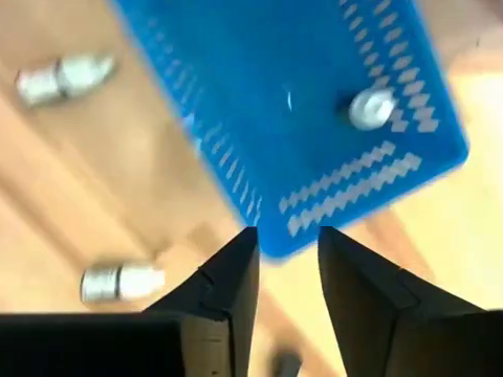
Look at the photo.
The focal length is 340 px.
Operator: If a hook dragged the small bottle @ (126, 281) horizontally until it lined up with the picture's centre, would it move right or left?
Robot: right
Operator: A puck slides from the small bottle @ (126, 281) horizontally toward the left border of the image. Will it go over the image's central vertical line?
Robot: no
